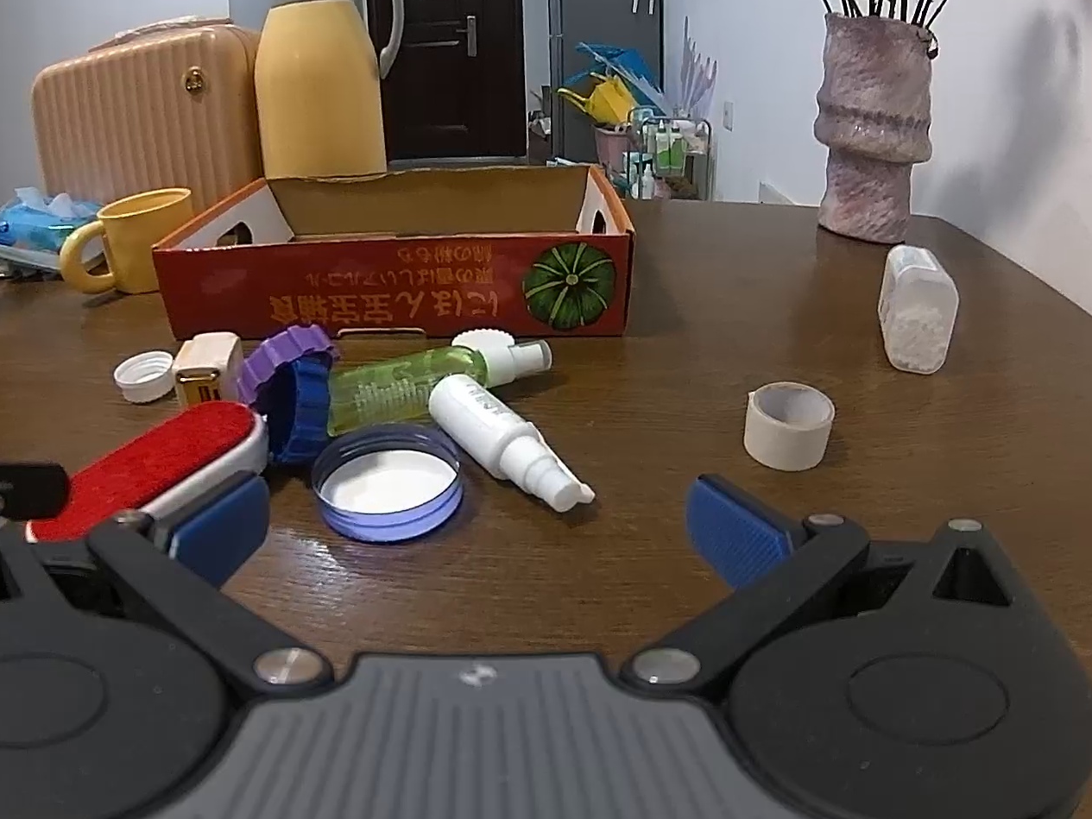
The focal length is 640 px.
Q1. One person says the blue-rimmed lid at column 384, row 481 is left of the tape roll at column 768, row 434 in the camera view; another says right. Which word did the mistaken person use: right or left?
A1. right

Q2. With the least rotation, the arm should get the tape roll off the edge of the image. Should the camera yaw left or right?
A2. left

